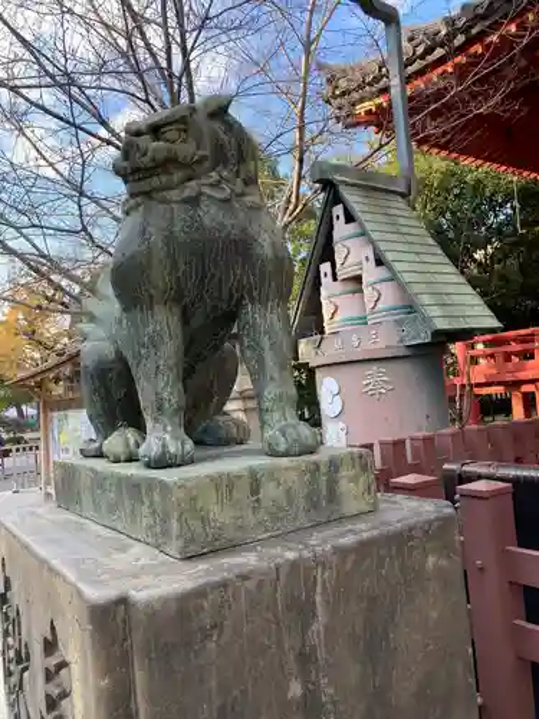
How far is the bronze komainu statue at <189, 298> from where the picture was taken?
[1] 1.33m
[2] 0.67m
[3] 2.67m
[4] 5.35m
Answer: [3] 2.67m
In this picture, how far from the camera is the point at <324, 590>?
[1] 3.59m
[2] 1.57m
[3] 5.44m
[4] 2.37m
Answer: [4] 2.37m
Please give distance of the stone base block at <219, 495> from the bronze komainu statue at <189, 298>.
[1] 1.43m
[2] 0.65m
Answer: [2] 0.65m
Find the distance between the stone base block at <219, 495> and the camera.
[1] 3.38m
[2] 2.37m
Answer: [2] 2.37m
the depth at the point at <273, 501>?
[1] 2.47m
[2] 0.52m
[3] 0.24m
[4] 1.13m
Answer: [1] 2.47m
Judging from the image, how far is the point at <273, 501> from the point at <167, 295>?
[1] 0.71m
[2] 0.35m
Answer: [1] 0.71m
